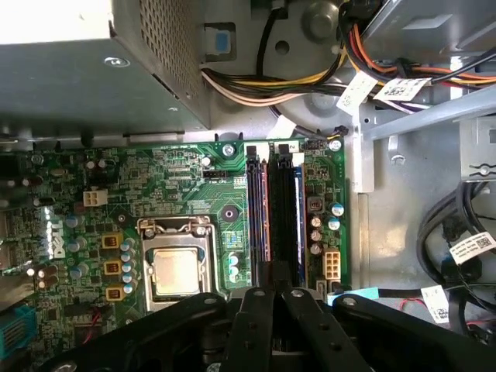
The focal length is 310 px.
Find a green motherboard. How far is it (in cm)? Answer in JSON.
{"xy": [125, 232], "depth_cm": 21.2}
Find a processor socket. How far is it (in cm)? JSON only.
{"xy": [180, 260], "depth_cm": 20.8}
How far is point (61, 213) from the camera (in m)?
0.212
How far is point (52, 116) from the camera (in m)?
0.144
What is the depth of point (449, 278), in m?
0.207
